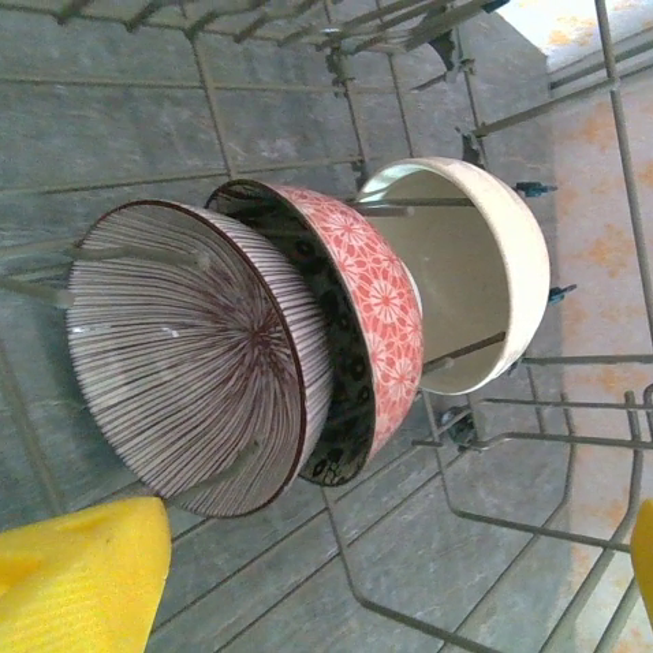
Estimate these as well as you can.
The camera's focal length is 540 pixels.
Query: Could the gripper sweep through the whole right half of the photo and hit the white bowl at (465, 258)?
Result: yes
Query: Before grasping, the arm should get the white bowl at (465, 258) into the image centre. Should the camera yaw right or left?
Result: right
